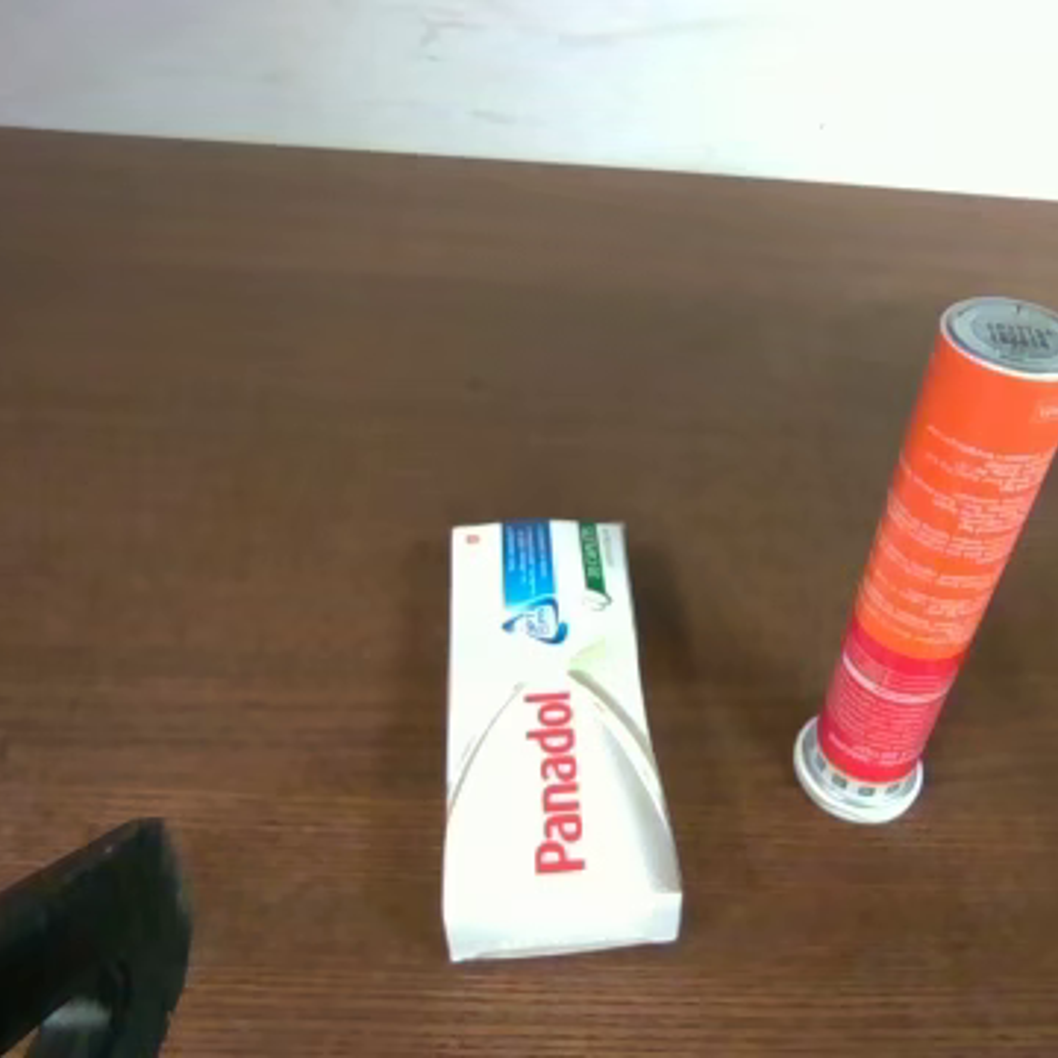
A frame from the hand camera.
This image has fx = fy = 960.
Pulling the orange tube toward the side edge of the photo it's closest to: right or left?
right
To set a cup down as far from the orange tube as possible, which side of the image should it go on, left or right?
left
